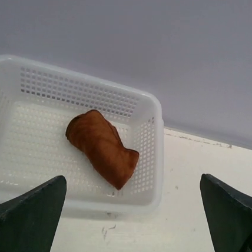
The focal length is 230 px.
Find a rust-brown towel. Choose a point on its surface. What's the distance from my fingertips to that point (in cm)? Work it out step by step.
Where the fingertips would meet: pixel (133, 177), depth ≈ 14.8 cm
Rust-brown towel: pixel (102, 148), depth ≈ 46.4 cm
Ahead = object depth - fingertip depth = 46.4 - 14.8 = 31.6 cm
Right of the fingertips ≈ -8.0 cm
Down from the fingertips ≈ -0.8 cm
Distance = sqrt(ahead^2 + right^2 + down^2) = sqrt(31.6^2 + (-8.0)^2 + (-0.8)^2) = 32.6 cm
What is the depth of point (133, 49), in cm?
40.7
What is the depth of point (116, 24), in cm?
36.1
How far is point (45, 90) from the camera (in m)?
0.494
